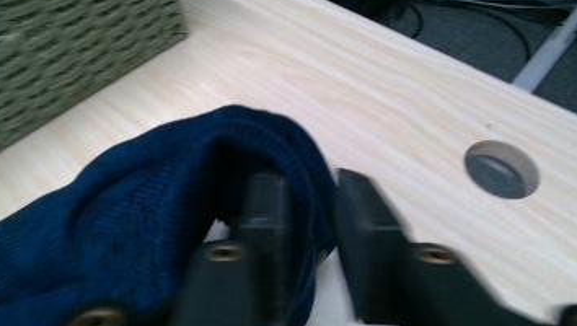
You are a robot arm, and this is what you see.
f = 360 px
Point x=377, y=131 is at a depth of 10.9 in.
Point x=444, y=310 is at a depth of 2.2 in.
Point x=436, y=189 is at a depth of 9.8 in.
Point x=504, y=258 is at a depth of 8.7 in.
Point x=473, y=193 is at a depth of 9.7 in.
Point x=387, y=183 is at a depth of 9.9 in.
